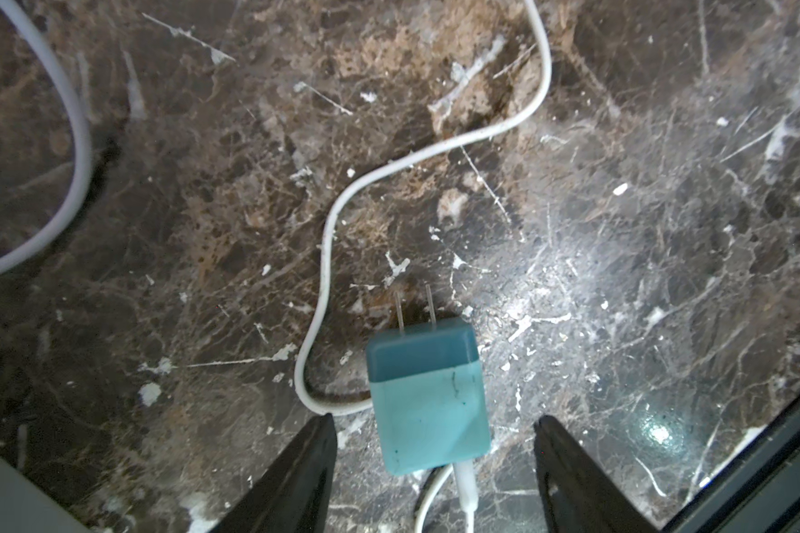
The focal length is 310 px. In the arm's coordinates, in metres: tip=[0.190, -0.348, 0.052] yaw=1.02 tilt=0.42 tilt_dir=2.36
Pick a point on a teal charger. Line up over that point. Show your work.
Teal charger: pixel (426, 390)
Going straight down, the gripper lands at: (428, 411)
Error right in the image ≈ -0.001 m
Error up in the image ≈ 0.007 m
Image right, in the arm's axes = (cos(yaw), sin(yaw)) = (cos(1.02), sin(1.02)) = (0.523, 0.852)
Image up, in the arm's axes = (-sin(yaw), cos(yaw)) = (-0.852, 0.523)
Move = error right × image right + error up × image up = -0.001 × (0.523, 0.852) + 0.007 × (-0.852, 0.523) = (-0.006, 0.003) m
New position = tip + move = (0.190, -0.348) + (-0.006, 0.003) = (0.184, -0.345) m
Length of the move = √((-0.006)² + 0.003²) = 0.007 m
Lined up before the move (within 0.02 m)? 0.007 < 0.02, so yes
